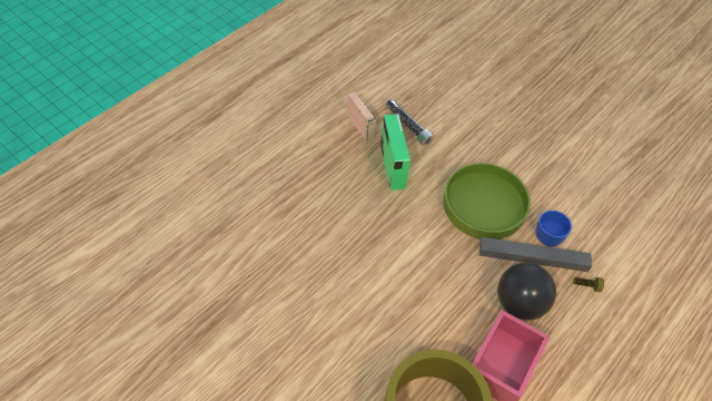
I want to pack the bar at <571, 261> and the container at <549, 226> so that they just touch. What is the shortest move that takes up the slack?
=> 8 millimeters.
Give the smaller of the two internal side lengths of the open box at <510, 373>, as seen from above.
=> 42 millimeters.
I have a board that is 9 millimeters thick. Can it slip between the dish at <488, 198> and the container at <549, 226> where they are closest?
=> Yep.
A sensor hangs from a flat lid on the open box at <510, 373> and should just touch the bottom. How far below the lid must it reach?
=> 28 millimeters.
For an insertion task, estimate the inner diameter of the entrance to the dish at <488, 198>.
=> 91 millimeters.
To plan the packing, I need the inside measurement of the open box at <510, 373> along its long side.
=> 61 millimeters.
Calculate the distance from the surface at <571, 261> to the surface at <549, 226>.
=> 50 millimeters.
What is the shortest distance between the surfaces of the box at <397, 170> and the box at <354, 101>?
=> 11 millimeters.
